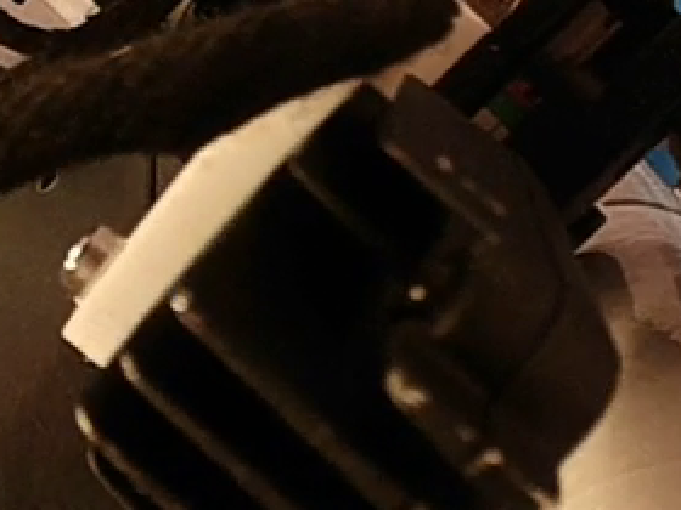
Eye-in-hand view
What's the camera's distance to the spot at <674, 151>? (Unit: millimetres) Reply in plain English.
Measured from the camera, the spot at <674, 151> is 113 millimetres away.
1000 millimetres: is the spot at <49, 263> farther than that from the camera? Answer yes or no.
no
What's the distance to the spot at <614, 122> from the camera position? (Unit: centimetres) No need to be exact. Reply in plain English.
From the viewpoint of this photo, the spot at <614, 122> is 11 centimetres away.
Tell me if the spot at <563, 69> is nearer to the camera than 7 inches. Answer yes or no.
yes
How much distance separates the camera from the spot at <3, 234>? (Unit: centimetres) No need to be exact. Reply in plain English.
The z-distance from the camera to the spot at <3, 234> is 73 centimetres.
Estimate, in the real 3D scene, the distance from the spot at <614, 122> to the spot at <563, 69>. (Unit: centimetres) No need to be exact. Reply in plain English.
The 3D distance between the spot at <614, 122> and the spot at <563, 69> comes to 1 centimetre.
